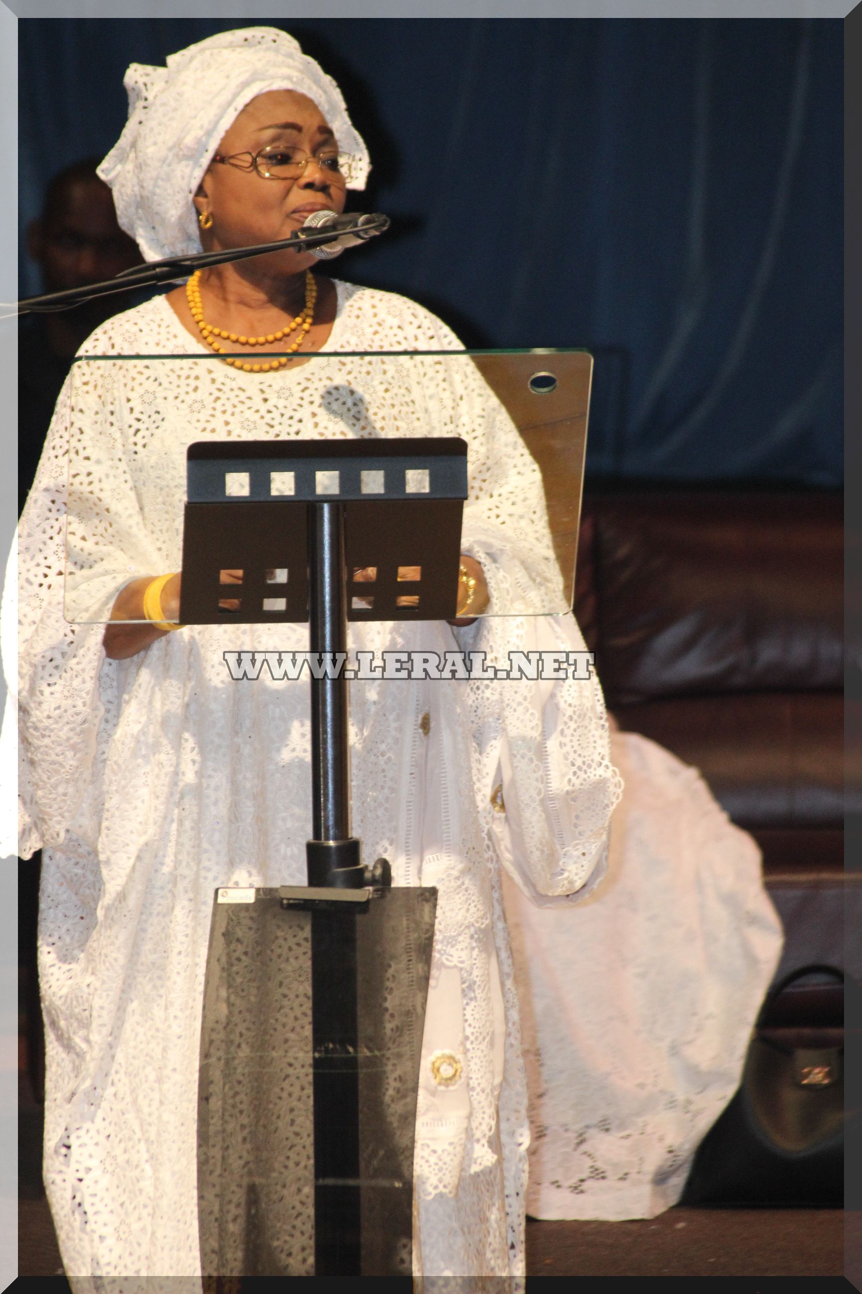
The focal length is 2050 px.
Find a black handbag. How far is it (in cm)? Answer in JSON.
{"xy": [783, 1105], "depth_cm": 312.5}
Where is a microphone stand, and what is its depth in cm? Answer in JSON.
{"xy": [195, 263], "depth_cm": 189.5}
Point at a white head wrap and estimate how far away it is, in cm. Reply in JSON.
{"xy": [202, 123], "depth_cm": 217.8}
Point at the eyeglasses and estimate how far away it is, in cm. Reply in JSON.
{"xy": [292, 163], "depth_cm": 217.9}
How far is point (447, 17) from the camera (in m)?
3.605
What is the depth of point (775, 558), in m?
3.737
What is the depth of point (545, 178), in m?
3.664
